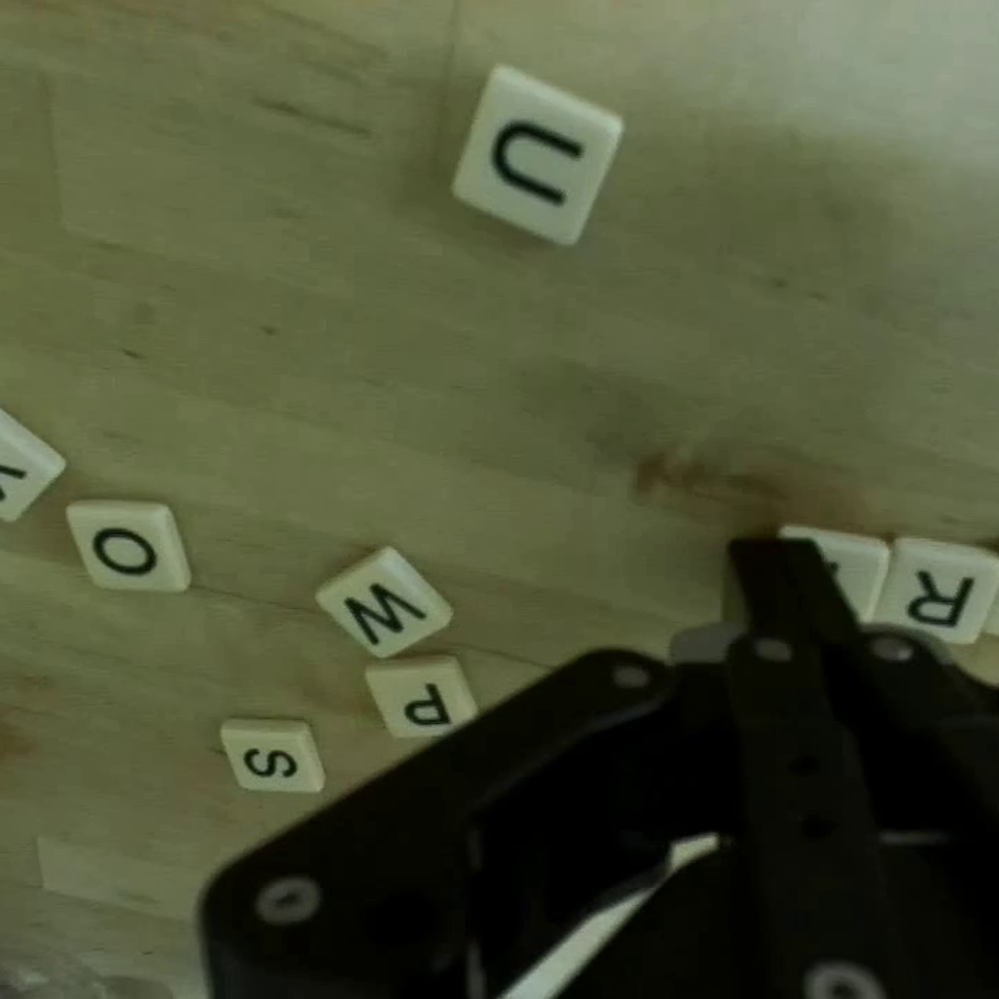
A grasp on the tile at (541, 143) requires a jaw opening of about 1.9 centimetres.
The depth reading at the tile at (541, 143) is 13.6 centimetres.
